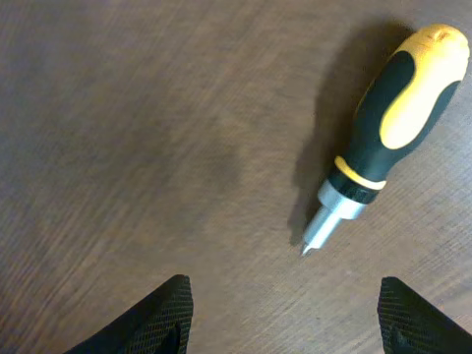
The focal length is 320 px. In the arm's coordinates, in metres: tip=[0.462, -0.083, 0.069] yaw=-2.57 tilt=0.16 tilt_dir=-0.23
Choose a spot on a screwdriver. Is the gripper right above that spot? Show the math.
Screwdriver: at (406, 98)
Where the gripper would land: (301, 196)
Error right in the image ≈ 0.041 m
Error up in the image ≈ 0.053 m
Image right, in the arm's axes = (cos(yaw), sin(yaw)) = (cos(-2.57), sin(-2.57)) = (-0.841, -0.541)
Image up, in the arm's axes = (-sin(yaw), cos(yaw)) = (0.541, -0.841)
Move = error right × image right + error up × image up = 0.041 × (-0.841, -0.541) + 0.053 × (0.541, -0.841) = (-0.006, -0.067) m
New position = tip + move = (0.462, -0.083) + (-0.006, -0.067) = (0.456, -0.150) m
Distance to move = √((-0.006)² + (-0.067)²) = 0.067 m
Lined up (within 0.02 m)? 0.067 ≥ 0.02, so no
